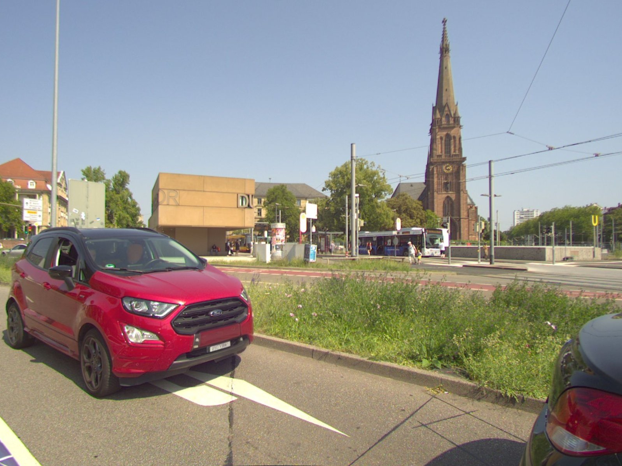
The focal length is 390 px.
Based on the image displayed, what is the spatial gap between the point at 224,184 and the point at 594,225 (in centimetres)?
3693

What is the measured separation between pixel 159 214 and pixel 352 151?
777 inches

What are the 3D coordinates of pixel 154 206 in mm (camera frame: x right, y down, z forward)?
(-16115, -2694, 38820)

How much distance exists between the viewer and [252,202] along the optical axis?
38257 millimetres

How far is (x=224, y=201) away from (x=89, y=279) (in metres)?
33.7

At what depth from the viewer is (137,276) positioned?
3782 mm

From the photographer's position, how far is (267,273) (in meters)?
18.6

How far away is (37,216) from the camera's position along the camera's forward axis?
40.5 m

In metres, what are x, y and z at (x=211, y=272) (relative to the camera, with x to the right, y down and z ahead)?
(-1.14, 0.44, 4.35)

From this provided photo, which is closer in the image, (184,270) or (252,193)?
(184,270)

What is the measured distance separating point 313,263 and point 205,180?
19396 millimetres

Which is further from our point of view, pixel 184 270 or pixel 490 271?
pixel 490 271

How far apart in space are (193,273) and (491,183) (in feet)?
92.0

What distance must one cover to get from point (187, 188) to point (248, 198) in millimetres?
5968

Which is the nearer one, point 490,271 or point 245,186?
point 490,271

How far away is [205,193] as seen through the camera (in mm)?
35943

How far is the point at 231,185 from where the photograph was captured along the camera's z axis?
1460 inches

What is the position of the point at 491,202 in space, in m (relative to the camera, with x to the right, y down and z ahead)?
(12.48, -2.04, 28.08)

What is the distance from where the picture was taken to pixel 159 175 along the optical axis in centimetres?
3418

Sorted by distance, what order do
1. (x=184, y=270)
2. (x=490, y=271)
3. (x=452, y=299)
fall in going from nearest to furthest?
(x=184, y=270), (x=452, y=299), (x=490, y=271)

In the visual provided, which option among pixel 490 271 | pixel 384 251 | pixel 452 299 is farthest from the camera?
pixel 384 251

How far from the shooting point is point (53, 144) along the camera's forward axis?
517 inches

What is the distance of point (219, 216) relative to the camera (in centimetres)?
3645
